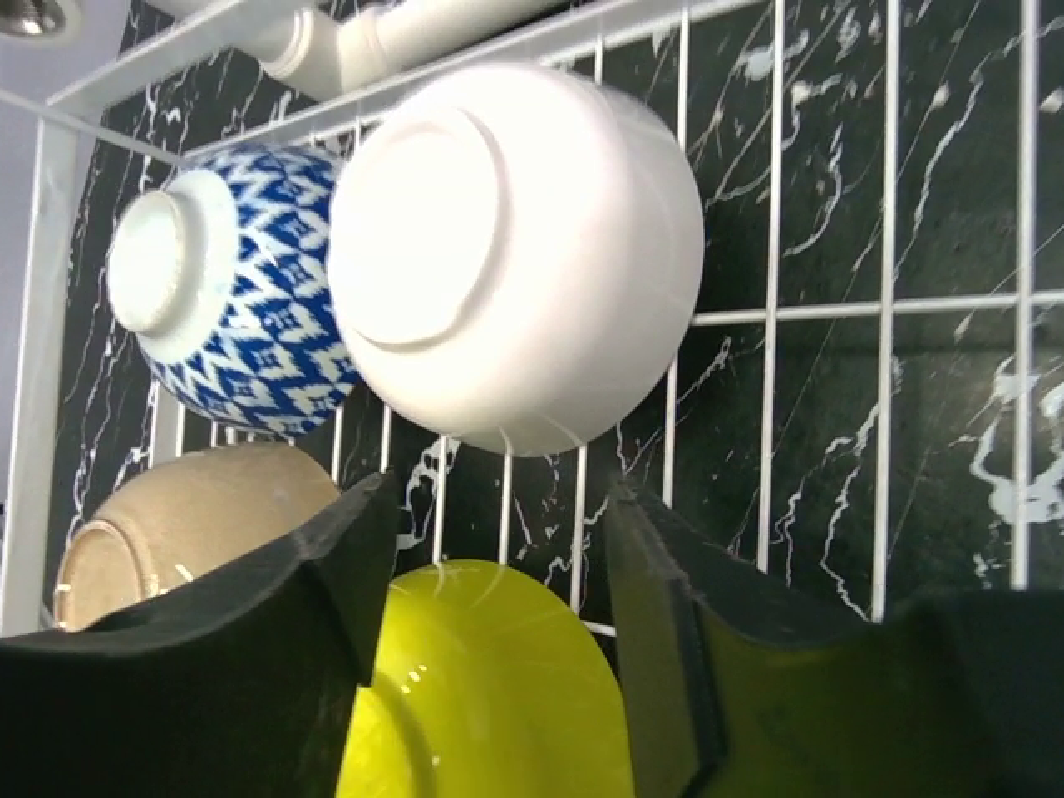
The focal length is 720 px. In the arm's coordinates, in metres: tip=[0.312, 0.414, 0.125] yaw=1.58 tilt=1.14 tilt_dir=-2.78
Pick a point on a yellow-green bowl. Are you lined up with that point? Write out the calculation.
Yellow-green bowl: at (487, 714)
Going straight down, the gripper lands at: (696, 497)
Offset right in the picture ≈ -0.013 m
Offset up in the picture ≈ -0.049 m
Picture right, in the arm's axes = (cos(yaw), sin(yaw)) = (cos(1.58), sin(1.58)) = (-0.009, 1.000)
Picture up, in the arm's axes = (-sin(yaw), cos(yaw)) = (-1.000, -0.009)
Move = offset right · picture right + offset up · picture up = -0.013 · (-0.009, 1.000) + (-0.049) · (-1.000, -0.009) = (0.049, -0.013) m
Target = tip + move = (0.312, 0.414) + (0.049, -0.013) = (0.361, 0.401) m
Length of the move = √(0.049² + (-0.013)²) = 0.051 m
Lined up (within 0.02 m)? 0.051 ≥ 0.02, so no
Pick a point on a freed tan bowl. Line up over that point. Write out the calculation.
Freed tan bowl: at (203, 507)
Going straight down, the gripper lands at: (696, 497)
Offset right in the picture ≈ -0.128 m
Offset up in the picture ≈ -0.003 m
Picture right, in the arm's axes = (cos(yaw), sin(yaw)) = (cos(1.58), sin(1.58)) = (-0.009, 1.000)
Picture up, in the arm's axes = (-sin(yaw), cos(yaw)) = (-1.000, -0.009)
Move = offset right · picture right + offset up · picture up = -0.128 · (-0.009, 1.000) + (-0.003) · (-1.000, -0.009) = (0.004, -0.128) m
Target = tip + move = (0.312, 0.414) + (0.004, -0.128) = (0.316, 0.286) m
Length of the move = √(0.004² + (-0.128)²) = 0.128 m
Lined up before the move (within 0.02 m)? 0.128 ≥ 0.02, so no
